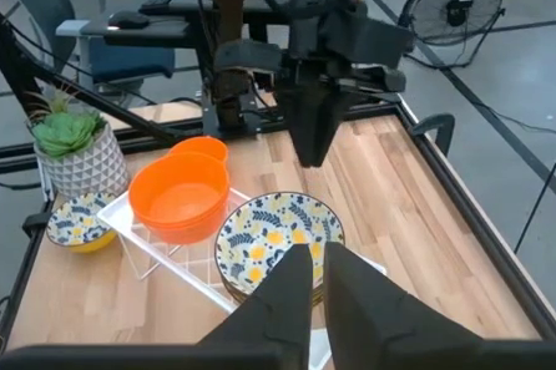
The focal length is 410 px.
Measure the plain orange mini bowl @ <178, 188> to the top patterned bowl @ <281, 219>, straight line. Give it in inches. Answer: 6.6 in
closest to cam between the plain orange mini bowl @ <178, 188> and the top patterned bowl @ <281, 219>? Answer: The top patterned bowl is the nearer one.
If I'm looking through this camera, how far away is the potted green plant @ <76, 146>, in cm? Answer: Maybe 67.5 cm.
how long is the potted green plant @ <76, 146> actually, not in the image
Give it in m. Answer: close to 0.178 m
